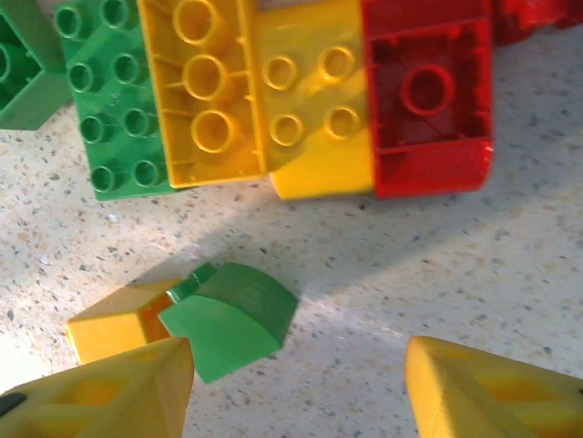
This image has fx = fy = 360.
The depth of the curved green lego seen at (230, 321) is 11.0 centimetres.
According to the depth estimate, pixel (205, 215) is 13.8 centimetres from the camera.
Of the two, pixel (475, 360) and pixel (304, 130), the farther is pixel (304, 130).
